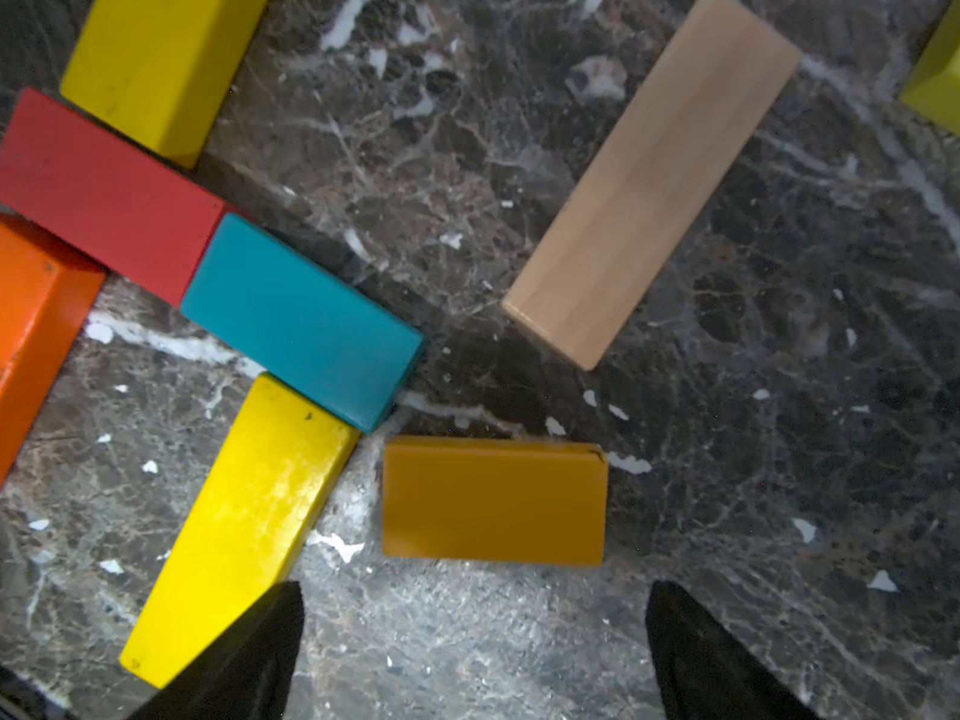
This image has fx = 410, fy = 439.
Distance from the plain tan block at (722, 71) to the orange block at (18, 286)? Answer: I get 0.191 metres.
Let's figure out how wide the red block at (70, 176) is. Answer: Best guess: 0.030 metres.
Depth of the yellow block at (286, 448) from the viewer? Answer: Close to 0.110 metres.
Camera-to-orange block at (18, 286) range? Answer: The camera is 0.109 metres from the orange block at (18, 286).
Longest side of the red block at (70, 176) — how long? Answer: That's around 0.059 metres.
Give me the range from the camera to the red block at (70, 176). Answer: I'd estimate 0.106 metres.
